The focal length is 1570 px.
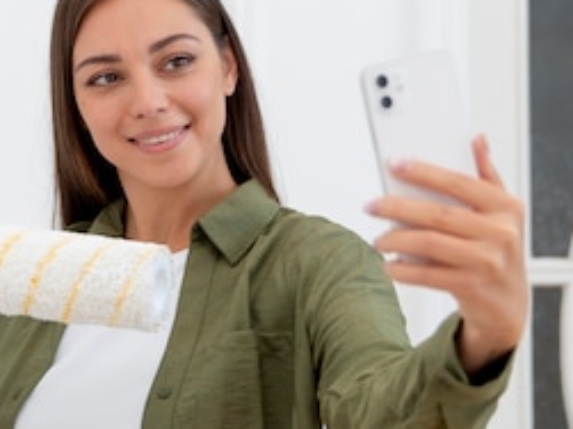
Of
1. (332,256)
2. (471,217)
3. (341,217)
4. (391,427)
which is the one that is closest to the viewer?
(471,217)

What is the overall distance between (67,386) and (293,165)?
3.01 ft

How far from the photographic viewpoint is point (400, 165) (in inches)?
41.4

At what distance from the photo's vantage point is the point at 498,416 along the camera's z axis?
8.52 feet

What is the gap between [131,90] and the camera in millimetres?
1621

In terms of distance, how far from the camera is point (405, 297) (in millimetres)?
2487

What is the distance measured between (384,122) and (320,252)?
489 millimetres

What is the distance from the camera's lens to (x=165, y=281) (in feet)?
4.66

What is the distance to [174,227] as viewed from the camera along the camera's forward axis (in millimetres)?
1734

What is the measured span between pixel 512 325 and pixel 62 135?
83 centimetres

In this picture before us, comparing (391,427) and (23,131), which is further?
(23,131)

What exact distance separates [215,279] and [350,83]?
91 centimetres

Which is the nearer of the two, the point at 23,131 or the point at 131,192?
the point at 131,192

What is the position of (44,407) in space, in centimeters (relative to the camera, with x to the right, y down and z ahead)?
(-25, 20, 164)

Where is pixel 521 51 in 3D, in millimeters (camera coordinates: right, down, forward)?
(383, -268, 2596)

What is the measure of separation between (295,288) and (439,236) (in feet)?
1.87

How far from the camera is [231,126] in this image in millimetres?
1777

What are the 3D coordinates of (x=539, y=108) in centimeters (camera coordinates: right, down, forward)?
(41, -17, 260)

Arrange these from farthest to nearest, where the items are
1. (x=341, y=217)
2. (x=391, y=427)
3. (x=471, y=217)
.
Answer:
(x=341, y=217)
(x=391, y=427)
(x=471, y=217)

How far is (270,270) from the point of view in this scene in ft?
5.29

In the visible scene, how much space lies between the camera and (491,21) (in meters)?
2.60

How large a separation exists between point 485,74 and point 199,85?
105 centimetres
